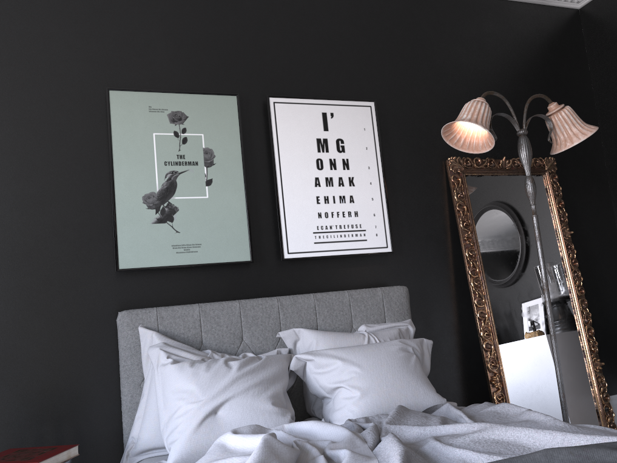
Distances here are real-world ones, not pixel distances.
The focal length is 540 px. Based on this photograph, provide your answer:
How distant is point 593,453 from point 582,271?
3059 mm

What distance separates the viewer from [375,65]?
12.7 ft

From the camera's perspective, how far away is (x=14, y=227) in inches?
114

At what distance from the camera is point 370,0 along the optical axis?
3945mm

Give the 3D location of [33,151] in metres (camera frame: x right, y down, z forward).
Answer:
(-1.53, -0.45, 3.01)

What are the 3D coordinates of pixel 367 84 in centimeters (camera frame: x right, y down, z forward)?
(42, -104, 382)

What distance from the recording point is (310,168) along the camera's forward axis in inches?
138

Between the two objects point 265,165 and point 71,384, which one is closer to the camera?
point 71,384

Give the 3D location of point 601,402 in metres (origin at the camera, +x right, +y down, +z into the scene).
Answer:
(2.07, 1.21, 3.78)

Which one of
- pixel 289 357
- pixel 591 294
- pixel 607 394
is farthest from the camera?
pixel 591 294

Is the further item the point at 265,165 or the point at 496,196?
the point at 496,196

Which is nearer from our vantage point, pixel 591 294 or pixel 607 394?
pixel 607 394

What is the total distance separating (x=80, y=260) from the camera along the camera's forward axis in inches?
118

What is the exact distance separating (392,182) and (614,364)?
228cm

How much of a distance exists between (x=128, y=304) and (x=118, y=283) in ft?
0.44

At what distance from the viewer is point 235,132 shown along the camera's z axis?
3373 millimetres

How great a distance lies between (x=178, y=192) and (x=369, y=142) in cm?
134

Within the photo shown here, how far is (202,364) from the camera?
2.57 meters

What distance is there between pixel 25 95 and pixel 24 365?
1490mm

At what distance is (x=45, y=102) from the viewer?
307 cm

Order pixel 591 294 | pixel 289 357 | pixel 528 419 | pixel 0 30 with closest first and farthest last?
pixel 528 419 → pixel 289 357 → pixel 0 30 → pixel 591 294

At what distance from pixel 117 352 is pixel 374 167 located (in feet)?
6.53

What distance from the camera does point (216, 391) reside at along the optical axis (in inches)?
95.3
